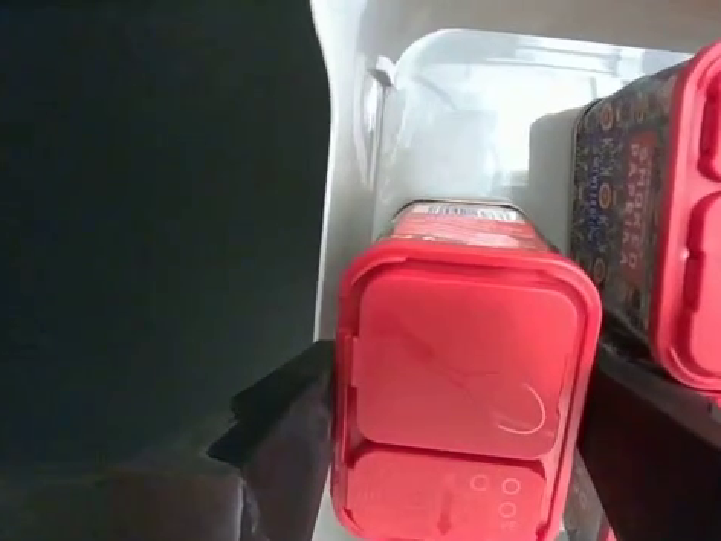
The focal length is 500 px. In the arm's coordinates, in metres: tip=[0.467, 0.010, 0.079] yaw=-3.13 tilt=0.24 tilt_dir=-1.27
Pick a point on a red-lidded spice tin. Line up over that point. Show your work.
Red-lidded spice tin: pixel (465, 388)
Going straight down, the gripper lands at: (453, 362)
Error right in the picture: about 0.002 m
Error up in the picture: about 0.000 m
Picture right, in the arm's axes = (cos(yaw), sin(yaw)) = (cos(-3.13), sin(-3.13)) = (-1.000, -0.012)
Picture up, in the arm's axes = (-sin(yaw), cos(yaw)) = (0.012, -1.000)
Move = error right * picture right + error up * picture up = 0.002 * (-1.000, -0.012) + 0.000 * (0.012, -1.000) = (-0.002, 0.000) m
Target = tip + move = (0.467, 0.010) + (-0.002, 0.000) = (0.465, 0.010) m
Distance to move = sqrt((-0.002)^2 + 0.000^2) = 0.002 m
Lined up before the move (within 0.02 m)? 0.002 < 0.02, so yes
